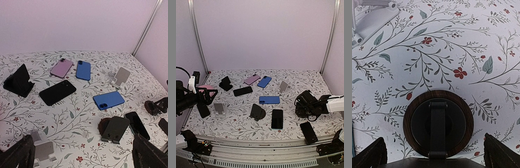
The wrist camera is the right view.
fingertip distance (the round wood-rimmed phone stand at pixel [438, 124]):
3.3cm
